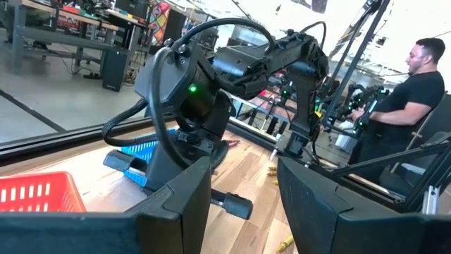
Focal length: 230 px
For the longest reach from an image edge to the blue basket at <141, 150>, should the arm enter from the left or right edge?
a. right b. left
a
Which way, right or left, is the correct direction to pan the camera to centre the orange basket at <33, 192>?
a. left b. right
a
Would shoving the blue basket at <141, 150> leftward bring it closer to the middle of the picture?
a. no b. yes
a
